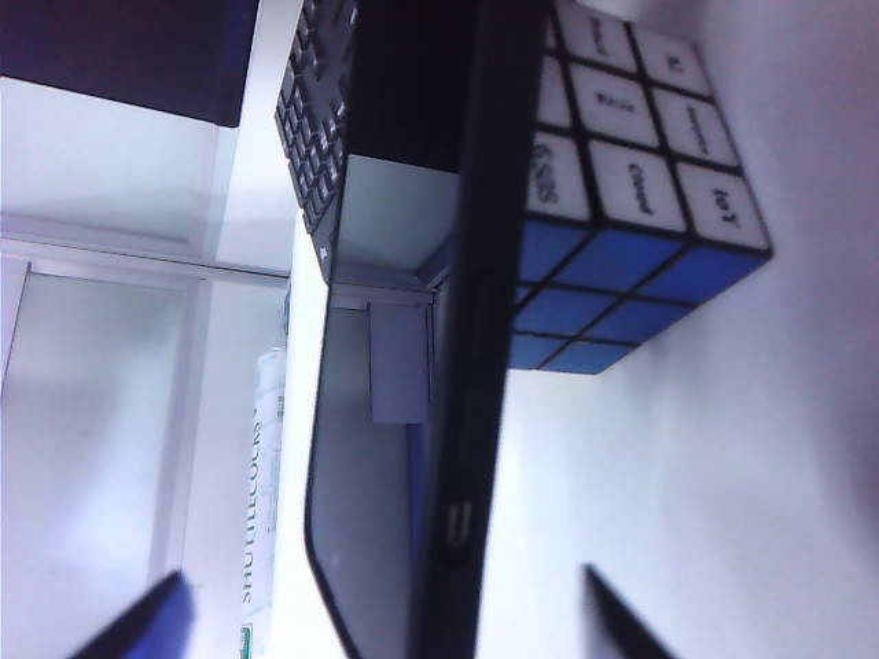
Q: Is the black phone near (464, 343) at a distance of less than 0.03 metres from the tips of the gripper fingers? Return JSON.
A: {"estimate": false}
